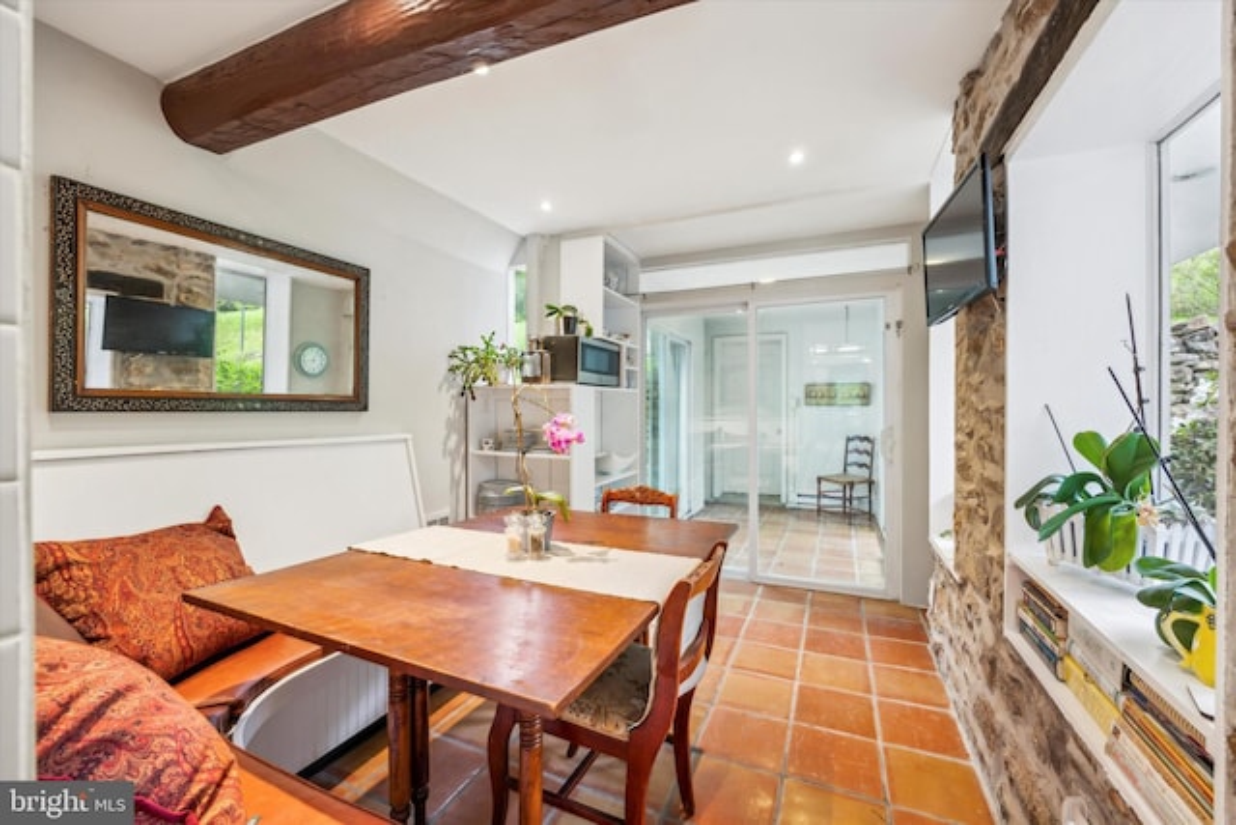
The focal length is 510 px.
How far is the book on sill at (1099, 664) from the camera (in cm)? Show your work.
Opposite edges: (1067, 626), (1122, 685)
Actual span ≈ 18.8 cm
Span in the image = √((1122 - 1067)² + (685 - 626)²) = 81 px
Depth = focal length × actual span / span in the image = 510 × 18.8 / 81 = 118.4 cm
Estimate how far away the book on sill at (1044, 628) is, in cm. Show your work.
Opposite edges: (1016, 607), (1066, 642)
Actual span ≈ 17.2 cm
Span in the image = √((1066 - 1016)² + (642 - 607)²) = 61 px
Depth = focal length × actual span / span in the image = 510 × 17.2 / 61 = 143.8 cm
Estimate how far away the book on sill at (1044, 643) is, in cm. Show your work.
Opposite edges: (1016, 609), (1063, 668)
Actual span ≈ 20.8 cm
Span in the image = √((1063 - 1016)² + (668 - 609)²) = 75 px
Depth = focal length × actual span / span in the image = 510 × 20.8 / 75 = 141.4 cm
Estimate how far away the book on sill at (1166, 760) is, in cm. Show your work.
Opposite edges: (1117, 716), (1213, 824)
Actual span ≈ 26.3 cm
Span in the image = √((1213 - 1117)² + (824 - 716)²) = 144 px
Depth = focal length × actual span / span in the image = 510 × 26.3 / 144 = 93.1 cm
